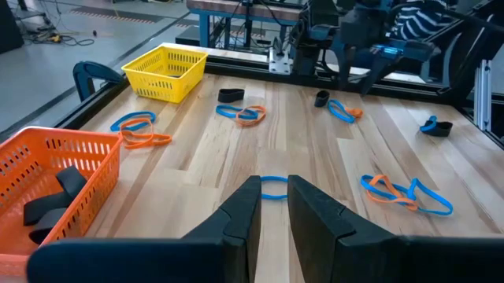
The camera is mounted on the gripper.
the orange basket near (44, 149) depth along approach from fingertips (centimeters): 18.0
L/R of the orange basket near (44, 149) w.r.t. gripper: left
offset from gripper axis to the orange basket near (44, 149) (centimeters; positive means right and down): [-25.8, 5.3]
